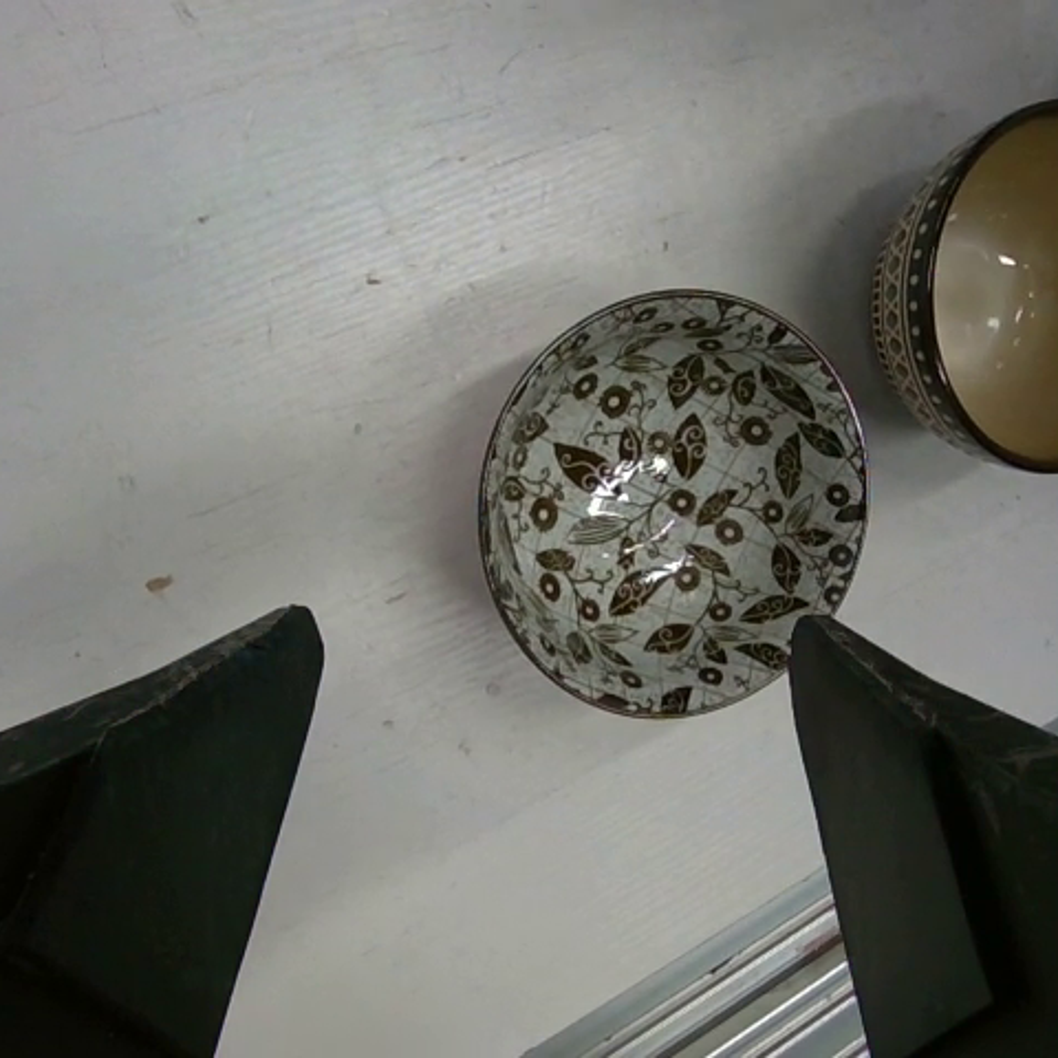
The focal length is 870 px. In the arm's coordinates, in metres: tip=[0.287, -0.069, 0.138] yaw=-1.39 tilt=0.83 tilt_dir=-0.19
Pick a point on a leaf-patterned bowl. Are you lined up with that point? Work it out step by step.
Leaf-patterned bowl: pixel (673, 486)
Where the gripper would land, going straight down: (418, 543)
Offset right in the picture ≈ 0.081 m
Offset up in the picture ≈ 0.017 m
Picture right, in the arm's axes = (cos(yaw), sin(yaw)) = (cos(-1.39), sin(-1.39)) = (0.180, -0.984)
Picture up, in the arm's axes = (-sin(yaw), cos(yaw)) = (0.984, 0.180)
Move = offset right * picture right + offset up * picture up = 0.081 * (0.180, -0.984) + 0.017 * (0.984, 0.180) = (0.031, -0.077) m
Goal = tip + move = (0.287, -0.069) + (0.031, -0.077) = (0.318, -0.146) m
Distance to move = sqrt(0.031^2 + (-0.077)^2) = 0.083 m
Lined up (within 0.02 m)? 0.083 >= 0.02, so no
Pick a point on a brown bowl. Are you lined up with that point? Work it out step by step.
Brown bowl: pixel (1034, 270)
Where the gripper would land, going straight down: (418, 543)
Offset right in the picture ≈ 0.219 m
Offset up in the picture ≈ 0.091 m
Picture right, in the arm's axes = (cos(yaw), sin(yaw)) = (cos(-1.39), sin(-1.39)) = (0.180, -0.984)
Picture up, in the arm's axes = (-sin(yaw), cos(yaw)) = (0.984, 0.180)
Move = offset right * picture right + offset up * picture up = 0.219 * (0.180, -0.984) + 0.091 * (0.984, 0.180) = (0.129, -0.199) m
Goal = tip + move = (0.287, -0.069) + (0.129, -0.199) = (0.416, -0.268) m
Distance to move = sqrt(0.129^2 + (-0.199)^2) = 0.237 m
Lined up (within 0.02 m)? 0.237 >= 0.02, so no
